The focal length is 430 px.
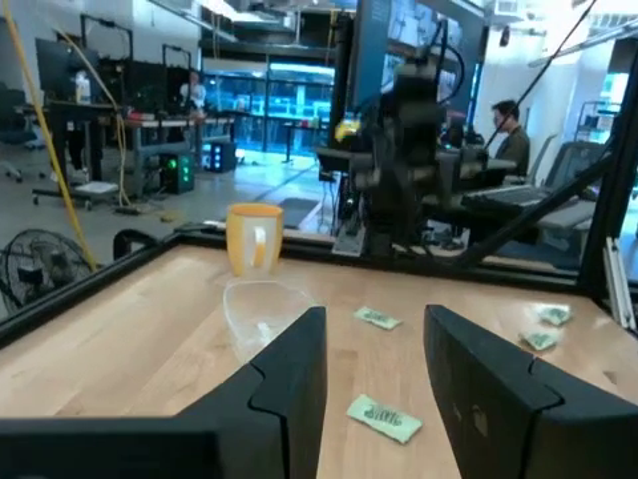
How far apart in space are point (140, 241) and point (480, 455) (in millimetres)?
713

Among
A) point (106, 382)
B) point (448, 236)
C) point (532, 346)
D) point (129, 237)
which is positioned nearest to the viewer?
point (106, 382)

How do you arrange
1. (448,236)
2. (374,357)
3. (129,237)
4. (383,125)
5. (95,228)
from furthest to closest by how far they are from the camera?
(95,228) → (448,236) → (129,237) → (383,125) → (374,357)

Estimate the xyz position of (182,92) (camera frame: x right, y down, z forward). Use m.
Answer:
(-1.405, -1.515, 4.490)

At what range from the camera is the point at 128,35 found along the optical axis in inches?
173.91

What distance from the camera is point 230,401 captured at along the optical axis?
0.061 meters

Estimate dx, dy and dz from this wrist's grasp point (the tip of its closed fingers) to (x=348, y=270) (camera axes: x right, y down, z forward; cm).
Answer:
(3.7, 3.3, 61.8)

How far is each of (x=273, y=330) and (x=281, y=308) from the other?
5.5cm

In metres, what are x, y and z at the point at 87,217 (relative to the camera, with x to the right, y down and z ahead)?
(-1.859, -0.175, 3.496)

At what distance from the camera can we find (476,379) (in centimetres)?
7.4

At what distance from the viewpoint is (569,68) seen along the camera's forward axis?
4180 millimetres

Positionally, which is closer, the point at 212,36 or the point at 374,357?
the point at 374,357

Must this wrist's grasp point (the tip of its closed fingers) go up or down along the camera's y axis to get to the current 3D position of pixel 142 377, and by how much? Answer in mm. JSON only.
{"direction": "down", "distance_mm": 108}

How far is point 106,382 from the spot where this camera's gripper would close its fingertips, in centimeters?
36.3

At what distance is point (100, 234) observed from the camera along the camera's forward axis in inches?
123.32

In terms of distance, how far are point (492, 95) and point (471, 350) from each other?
16.298 ft

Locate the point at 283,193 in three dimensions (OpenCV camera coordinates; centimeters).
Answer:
(-34.9, -45.6, 431.8)

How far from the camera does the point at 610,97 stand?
3.973 metres

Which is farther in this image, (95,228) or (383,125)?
(95,228)

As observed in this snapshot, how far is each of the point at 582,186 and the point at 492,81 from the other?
430.7cm

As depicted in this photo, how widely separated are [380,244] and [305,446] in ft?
2.252

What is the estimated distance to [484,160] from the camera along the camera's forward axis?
553 millimetres

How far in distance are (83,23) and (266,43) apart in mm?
1815

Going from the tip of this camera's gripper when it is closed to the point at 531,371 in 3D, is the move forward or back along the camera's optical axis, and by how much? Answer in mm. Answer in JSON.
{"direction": "back", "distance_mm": 41}

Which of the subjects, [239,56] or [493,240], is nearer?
[493,240]

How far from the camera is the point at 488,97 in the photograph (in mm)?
4460

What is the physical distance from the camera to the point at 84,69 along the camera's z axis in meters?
3.738
